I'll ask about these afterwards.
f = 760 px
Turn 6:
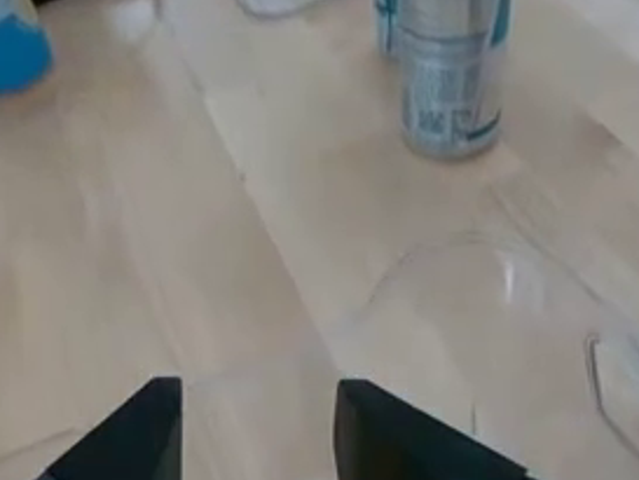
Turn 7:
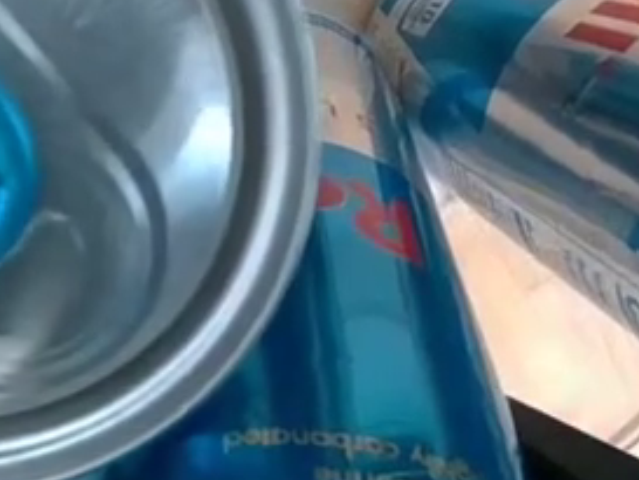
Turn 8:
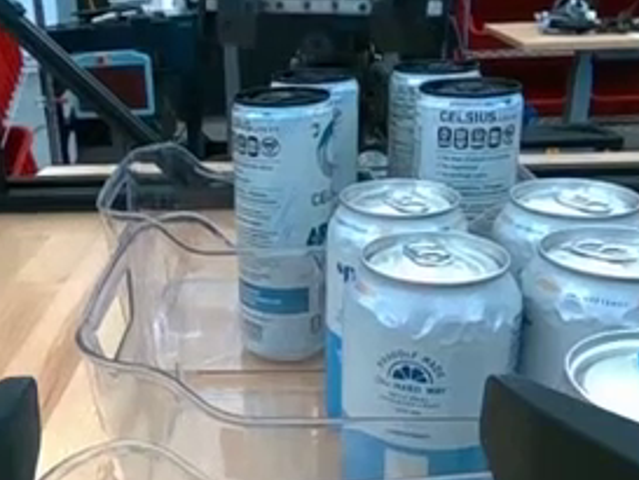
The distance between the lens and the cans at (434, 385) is 27.3 cm.
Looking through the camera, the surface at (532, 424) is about 9.7 cm away.
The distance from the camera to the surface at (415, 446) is 28.1 cm.
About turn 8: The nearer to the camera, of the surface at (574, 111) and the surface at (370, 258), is the surface at (370, 258).
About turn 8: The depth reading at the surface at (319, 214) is 43.6 cm.
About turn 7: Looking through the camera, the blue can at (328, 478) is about 6.2 cm away.
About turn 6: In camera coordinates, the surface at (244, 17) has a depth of 56.8 cm.
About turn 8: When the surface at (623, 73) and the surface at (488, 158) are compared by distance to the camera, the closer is the surface at (488, 158).
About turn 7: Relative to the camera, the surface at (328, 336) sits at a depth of 7.3 cm.
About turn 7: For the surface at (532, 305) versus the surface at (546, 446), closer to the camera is the surface at (546, 446).
